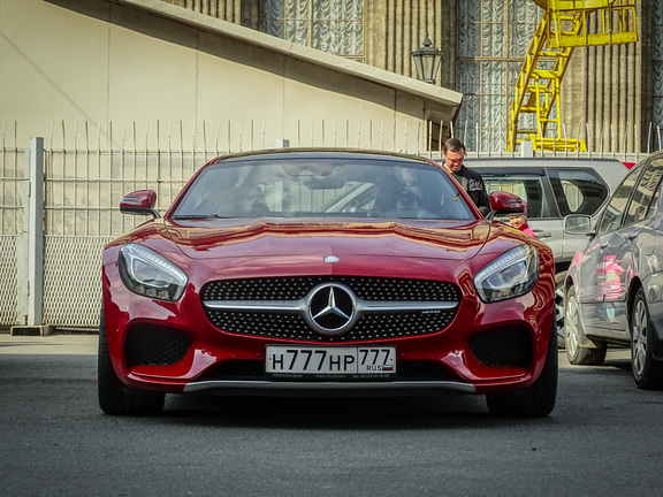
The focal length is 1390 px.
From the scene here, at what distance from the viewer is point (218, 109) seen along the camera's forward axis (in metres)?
18.7

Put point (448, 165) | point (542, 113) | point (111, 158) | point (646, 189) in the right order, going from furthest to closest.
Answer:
point (542, 113) → point (111, 158) → point (448, 165) → point (646, 189)

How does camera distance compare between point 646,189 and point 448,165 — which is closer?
point 646,189

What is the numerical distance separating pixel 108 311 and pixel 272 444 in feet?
3.91

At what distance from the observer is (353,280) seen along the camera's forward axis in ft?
20.2

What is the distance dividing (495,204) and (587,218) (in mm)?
2477

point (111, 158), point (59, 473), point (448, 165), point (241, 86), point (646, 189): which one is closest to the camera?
point (59, 473)

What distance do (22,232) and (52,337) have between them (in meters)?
1.43

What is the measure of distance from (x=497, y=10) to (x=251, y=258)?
86.7 feet

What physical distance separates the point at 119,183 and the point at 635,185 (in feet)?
24.0

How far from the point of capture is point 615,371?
404 inches

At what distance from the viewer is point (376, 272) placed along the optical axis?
6165 millimetres

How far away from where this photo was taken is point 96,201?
15.5 m

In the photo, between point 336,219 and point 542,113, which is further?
point 542,113

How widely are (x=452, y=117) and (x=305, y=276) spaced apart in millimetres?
13294

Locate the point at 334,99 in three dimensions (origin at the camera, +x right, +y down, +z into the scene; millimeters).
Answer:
(38, -1988, 18563)

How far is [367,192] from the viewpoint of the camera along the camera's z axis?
24.9 feet

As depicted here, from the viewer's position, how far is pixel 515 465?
5.19 meters

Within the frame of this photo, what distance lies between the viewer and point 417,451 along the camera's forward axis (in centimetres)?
552

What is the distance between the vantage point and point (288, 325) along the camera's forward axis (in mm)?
6152

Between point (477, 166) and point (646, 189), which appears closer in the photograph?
point (646, 189)

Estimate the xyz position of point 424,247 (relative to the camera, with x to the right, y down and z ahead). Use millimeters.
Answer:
(428, -3, 6435)

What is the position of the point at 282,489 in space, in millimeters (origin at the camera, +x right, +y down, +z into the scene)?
(-162, 799, 4613)
